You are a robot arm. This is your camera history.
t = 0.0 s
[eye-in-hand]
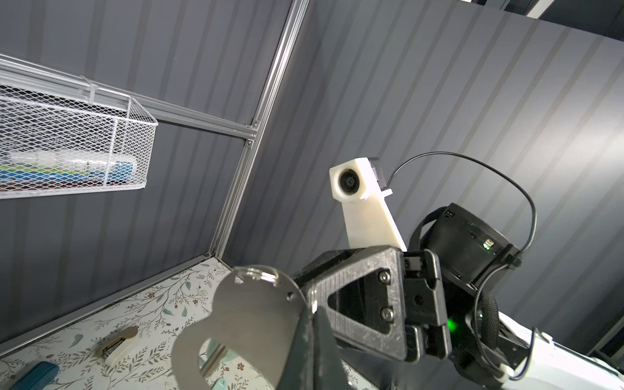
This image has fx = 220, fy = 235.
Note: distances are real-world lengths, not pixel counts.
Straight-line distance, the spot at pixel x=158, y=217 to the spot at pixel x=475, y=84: eighty-five centimetres.
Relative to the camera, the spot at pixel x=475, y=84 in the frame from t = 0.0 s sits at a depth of fifty-two centimetres.
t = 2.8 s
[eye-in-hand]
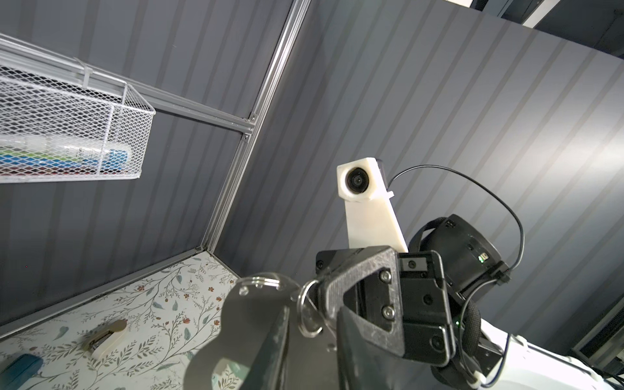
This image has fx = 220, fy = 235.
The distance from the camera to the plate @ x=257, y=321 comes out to twelve centimetres.
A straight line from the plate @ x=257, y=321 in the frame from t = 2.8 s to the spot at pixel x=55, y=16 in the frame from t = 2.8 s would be forty-five centimetres long.
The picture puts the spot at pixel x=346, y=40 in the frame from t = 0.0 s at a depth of sixty-one centimetres.
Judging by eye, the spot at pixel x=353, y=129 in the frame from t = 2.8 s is sixty-three centimetres from the camera.
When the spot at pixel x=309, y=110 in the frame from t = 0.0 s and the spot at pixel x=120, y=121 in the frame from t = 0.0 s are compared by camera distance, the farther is the spot at pixel x=309, y=110 in the frame from t = 0.0 s.
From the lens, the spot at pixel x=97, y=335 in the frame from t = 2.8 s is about forty-three centimetres away.
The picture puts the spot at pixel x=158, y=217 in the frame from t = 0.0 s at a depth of fifty-eight centimetres.
